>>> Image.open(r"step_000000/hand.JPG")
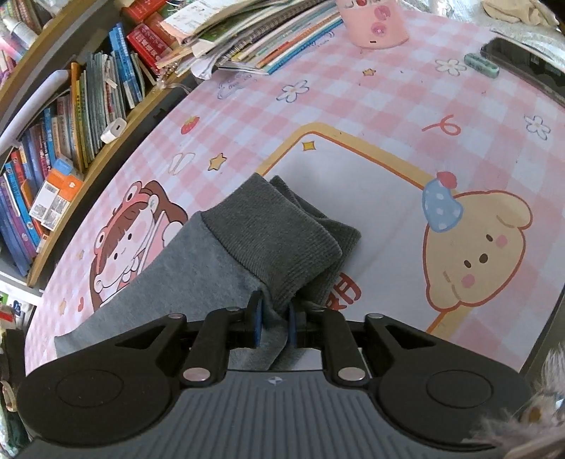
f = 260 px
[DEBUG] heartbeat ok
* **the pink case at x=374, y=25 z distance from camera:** 222mm.
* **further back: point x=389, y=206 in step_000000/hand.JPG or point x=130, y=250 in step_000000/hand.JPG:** Point x=130, y=250 in step_000000/hand.JPG.
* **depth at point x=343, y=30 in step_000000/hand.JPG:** 308mm.
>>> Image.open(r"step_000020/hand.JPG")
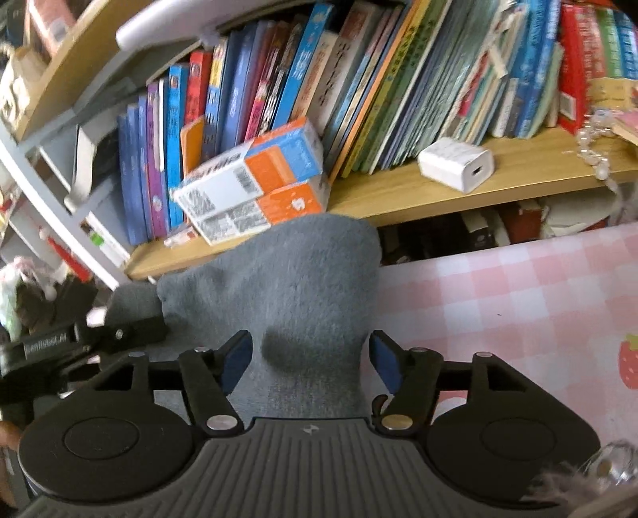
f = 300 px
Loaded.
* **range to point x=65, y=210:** 315mm.
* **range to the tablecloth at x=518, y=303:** 169mm.
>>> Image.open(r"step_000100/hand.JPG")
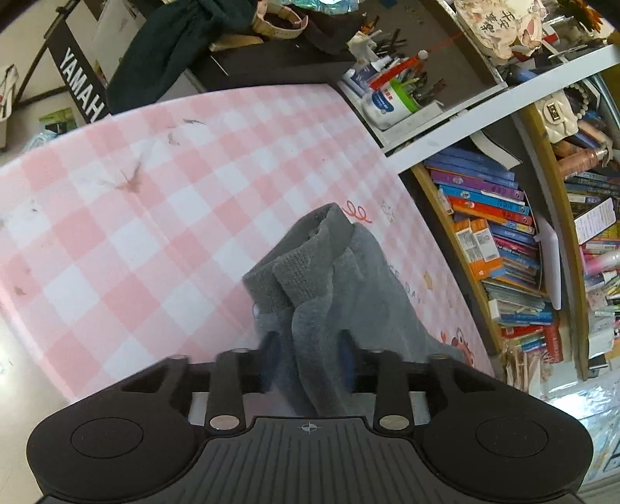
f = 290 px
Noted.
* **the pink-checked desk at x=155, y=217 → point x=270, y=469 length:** 167mm.
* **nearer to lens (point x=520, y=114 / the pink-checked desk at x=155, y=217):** The pink-checked desk at x=155, y=217.
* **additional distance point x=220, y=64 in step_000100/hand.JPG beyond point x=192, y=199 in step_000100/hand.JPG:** 63mm.
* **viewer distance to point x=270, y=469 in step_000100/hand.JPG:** 46mm.
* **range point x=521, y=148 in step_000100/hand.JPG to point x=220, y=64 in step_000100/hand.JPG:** 680mm.
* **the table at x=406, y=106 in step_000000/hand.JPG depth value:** 199mm.
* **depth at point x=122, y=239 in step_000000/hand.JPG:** 324mm.
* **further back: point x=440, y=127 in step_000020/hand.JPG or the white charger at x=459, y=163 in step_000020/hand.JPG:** Point x=440, y=127 in step_000020/hand.JPG.
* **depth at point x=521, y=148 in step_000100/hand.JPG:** 528mm.
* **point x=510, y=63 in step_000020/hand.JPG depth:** 171mm.
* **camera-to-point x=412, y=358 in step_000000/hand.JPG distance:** 58mm.
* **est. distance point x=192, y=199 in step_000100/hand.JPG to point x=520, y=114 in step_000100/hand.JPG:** 655mm.
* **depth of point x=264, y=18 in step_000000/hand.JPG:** 281mm.
